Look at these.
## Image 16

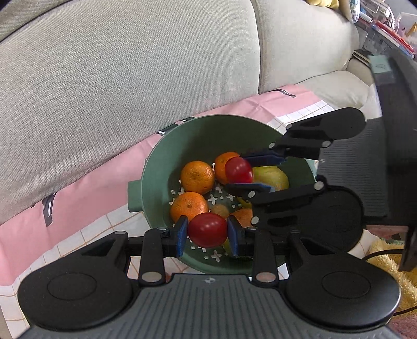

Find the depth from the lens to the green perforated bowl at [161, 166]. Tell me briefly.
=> Around 232 millimeters.
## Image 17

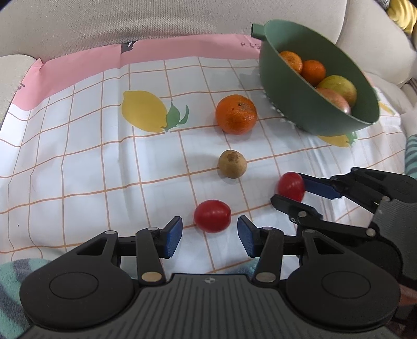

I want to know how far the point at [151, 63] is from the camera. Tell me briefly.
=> Estimated at 229 millimeters.
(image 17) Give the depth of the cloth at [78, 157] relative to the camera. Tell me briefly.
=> Roughly 172 millimeters.
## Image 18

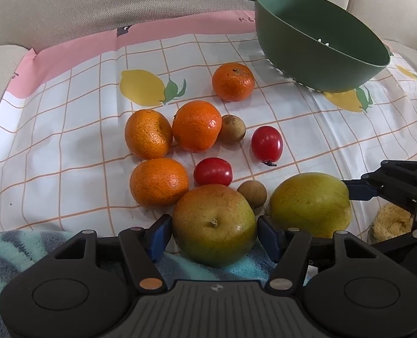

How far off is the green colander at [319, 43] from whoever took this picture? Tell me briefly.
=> It's 163 millimeters away.
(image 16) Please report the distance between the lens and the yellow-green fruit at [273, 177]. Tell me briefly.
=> It's about 227 millimeters away.
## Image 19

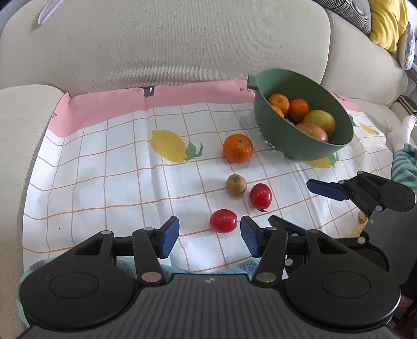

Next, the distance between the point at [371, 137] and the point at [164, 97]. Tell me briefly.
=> About 564 millimeters.
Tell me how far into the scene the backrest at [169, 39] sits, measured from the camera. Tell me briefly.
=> It's about 335 millimeters away.
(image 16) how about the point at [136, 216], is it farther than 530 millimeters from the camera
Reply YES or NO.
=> NO.
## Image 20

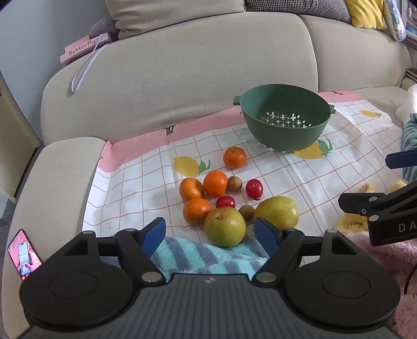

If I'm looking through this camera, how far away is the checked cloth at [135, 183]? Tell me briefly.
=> Roughly 403 millimeters.
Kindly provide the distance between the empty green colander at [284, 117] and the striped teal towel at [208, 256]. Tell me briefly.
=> 399 millimeters
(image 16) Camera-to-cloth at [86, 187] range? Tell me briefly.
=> Approximately 268 millimeters.
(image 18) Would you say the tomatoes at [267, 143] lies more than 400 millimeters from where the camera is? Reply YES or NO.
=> NO.
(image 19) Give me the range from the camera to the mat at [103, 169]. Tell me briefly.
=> Roughly 251 millimeters.
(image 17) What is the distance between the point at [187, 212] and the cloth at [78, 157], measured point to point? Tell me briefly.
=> Best guess: 131 millimeters.
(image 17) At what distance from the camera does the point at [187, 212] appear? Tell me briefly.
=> Approximately 182 millimeters.
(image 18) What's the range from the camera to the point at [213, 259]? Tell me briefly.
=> The depth is 125 millimeters.
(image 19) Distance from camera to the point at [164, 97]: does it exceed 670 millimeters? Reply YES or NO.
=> NO.
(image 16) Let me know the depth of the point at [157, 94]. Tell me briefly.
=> 317 millimeters, roughly.
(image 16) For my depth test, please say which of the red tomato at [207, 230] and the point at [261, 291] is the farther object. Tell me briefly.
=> I'd go with the red tomato at [207, 230].
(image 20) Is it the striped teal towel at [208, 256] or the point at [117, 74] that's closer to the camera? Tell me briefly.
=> The striped teal towel at [208, 256] is nearer.
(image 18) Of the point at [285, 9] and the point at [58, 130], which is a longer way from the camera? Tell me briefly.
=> The point at [285, 9], by depth.
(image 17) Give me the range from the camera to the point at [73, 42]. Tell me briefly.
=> Its depth is about 231 millimeters.
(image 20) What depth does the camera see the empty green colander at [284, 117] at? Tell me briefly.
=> 461 millimeters from the camera.
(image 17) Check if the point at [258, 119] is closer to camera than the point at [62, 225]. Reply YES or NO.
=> NO.
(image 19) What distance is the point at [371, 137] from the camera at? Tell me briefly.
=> Approximately 413 millimeters.
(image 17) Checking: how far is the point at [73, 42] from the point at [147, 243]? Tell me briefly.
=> Close to 391 millimeters.
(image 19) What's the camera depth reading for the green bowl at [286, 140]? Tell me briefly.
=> Roughly 268 millimeters from the viewpoint.
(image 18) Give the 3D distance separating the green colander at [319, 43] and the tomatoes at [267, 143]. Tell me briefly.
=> About 111 millimeters, straight-line.
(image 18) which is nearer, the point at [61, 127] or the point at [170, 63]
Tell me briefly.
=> The point at [61, 127].
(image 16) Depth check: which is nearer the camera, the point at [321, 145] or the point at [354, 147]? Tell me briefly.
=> Going with the point at [354, 147].
